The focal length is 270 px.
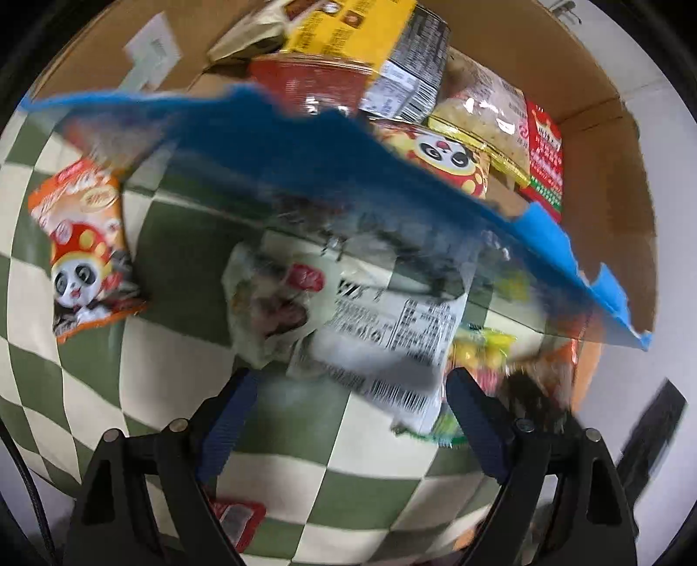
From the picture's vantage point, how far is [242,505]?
0.140 m

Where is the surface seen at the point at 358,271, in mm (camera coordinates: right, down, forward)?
(4, -12, 142)

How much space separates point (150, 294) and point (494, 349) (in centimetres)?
23.5

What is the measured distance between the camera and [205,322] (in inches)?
5.35

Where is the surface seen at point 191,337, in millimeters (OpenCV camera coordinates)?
(-94, 26, 133)

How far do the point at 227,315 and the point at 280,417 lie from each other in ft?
0.235

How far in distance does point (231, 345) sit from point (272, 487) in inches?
4.46

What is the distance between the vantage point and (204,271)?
13.5 centimetres

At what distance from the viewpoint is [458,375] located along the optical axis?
3.92 inches

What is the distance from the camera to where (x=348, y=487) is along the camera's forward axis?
163mm

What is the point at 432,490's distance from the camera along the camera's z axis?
0.184m

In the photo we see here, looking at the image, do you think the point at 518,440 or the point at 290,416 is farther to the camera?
the point at 290,416

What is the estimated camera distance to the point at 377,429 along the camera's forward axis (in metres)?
0.167

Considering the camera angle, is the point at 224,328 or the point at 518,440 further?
the point at 224,328

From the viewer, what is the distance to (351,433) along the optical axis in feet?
0.534

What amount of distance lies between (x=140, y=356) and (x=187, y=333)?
4.0 centimetres

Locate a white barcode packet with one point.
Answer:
[374, 330]
